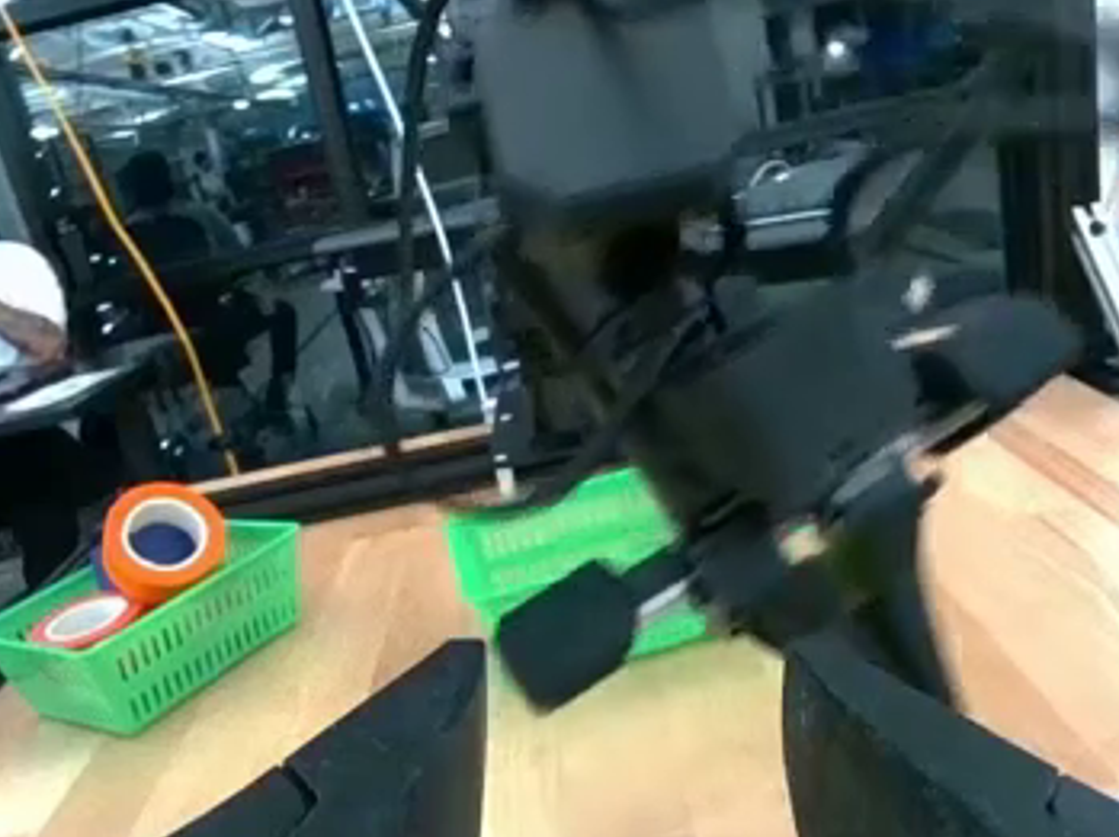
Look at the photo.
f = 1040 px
(1) How much jaw opening does the red tape roll seen at (165, 514) require? Tell me briefly.
Solution: 6.5 cm
